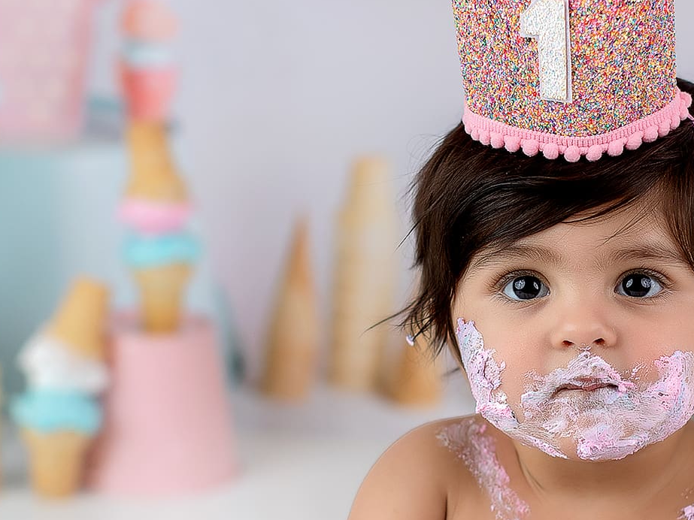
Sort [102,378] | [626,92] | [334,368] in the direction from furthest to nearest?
[334,368] → [102,378] → [626,92]

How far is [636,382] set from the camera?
876 mm

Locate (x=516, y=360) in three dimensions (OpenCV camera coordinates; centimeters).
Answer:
(9, 5, 89)

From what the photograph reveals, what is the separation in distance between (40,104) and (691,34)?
2.80 ft

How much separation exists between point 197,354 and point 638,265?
0.95m

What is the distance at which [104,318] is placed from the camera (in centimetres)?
176

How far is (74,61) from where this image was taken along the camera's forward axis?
1950mm

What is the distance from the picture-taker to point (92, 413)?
1.75 meters

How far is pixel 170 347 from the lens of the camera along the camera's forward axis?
1760mm

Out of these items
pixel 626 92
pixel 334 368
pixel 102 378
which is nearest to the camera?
pixel 626 92

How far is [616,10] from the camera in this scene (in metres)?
0.86

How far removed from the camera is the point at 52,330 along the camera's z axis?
5.72 feet

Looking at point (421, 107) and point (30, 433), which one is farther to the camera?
point (421, 107)

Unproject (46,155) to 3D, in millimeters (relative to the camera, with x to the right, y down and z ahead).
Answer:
(-334, -116, 1894)

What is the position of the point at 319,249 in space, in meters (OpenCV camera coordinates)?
(-0.04, -0.01, 2.35)

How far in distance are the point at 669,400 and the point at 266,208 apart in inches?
57.5

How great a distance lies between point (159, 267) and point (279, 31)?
60 cm

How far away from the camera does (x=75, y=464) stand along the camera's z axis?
1.77m

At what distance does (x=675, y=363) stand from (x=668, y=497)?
4.3 inches

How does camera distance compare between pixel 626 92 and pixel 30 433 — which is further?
pixel 30 433

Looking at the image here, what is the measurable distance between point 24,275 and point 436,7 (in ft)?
2.26

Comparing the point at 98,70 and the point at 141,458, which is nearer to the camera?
the point at 141,458

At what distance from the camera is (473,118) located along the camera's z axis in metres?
0.93
